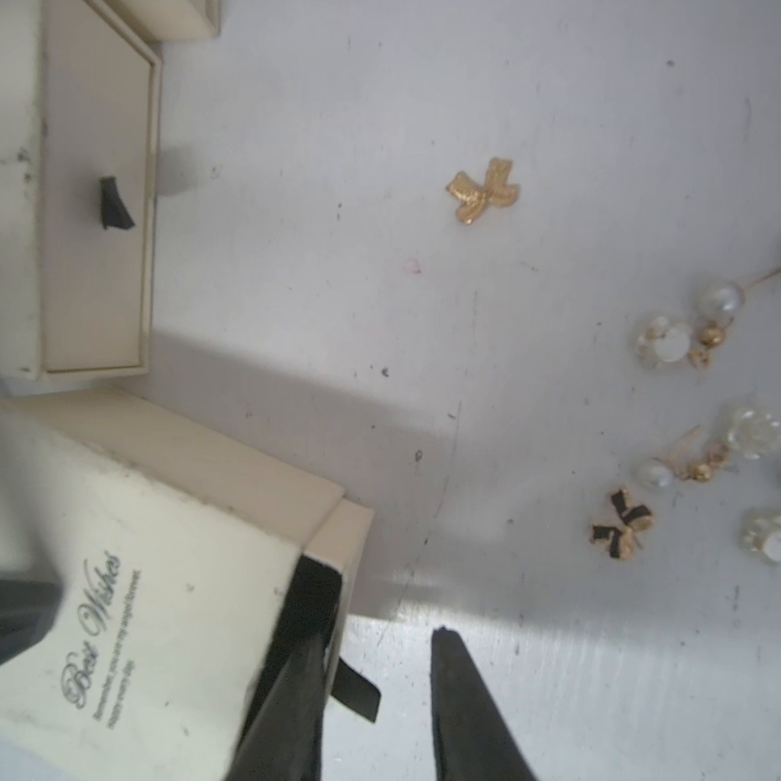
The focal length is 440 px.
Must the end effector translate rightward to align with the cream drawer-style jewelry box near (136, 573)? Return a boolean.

False

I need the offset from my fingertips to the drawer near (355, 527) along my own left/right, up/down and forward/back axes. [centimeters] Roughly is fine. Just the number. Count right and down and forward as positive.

[0, -1, 2]

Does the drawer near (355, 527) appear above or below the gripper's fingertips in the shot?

Above

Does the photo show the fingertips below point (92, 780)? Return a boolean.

False

